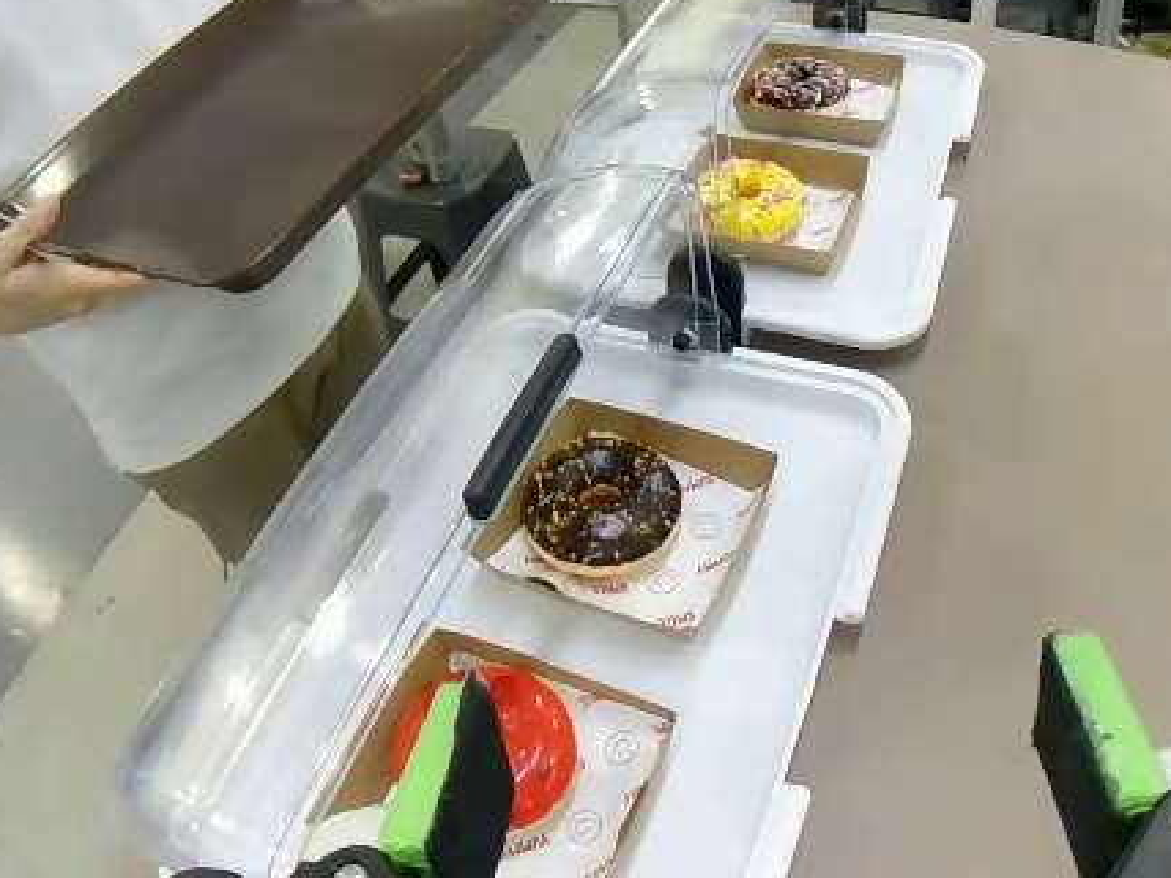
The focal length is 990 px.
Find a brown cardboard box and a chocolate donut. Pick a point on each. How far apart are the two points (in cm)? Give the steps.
Brown cardboard box: pixel (729, 458), depth ≈ 59.3 cm
Chocolate donut: pixel (603, 499), depth ≈ 56.5 cm
Offset in the image plane ≈ 7.6 cm
Depth offset = 59.3 - 56.5 = 2.8 cm
Total distance = √(offset in the image plane² + depth offset²) = √(7.6² + 2.8²) = 8.1 cm
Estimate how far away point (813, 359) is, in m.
0.676
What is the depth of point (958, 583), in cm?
55.0
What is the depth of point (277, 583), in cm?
38.2
